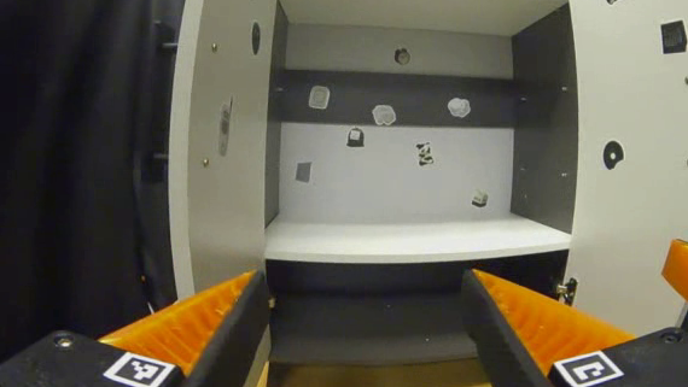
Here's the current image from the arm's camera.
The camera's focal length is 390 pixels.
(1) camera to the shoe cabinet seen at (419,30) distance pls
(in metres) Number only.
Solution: 0.724
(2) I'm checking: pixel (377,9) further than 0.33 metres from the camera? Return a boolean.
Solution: True
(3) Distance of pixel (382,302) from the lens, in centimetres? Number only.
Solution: 83.2
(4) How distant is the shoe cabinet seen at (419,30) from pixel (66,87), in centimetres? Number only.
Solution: 74.3
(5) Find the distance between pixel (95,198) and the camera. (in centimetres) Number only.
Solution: 75.5
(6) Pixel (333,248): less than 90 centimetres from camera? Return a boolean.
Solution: True
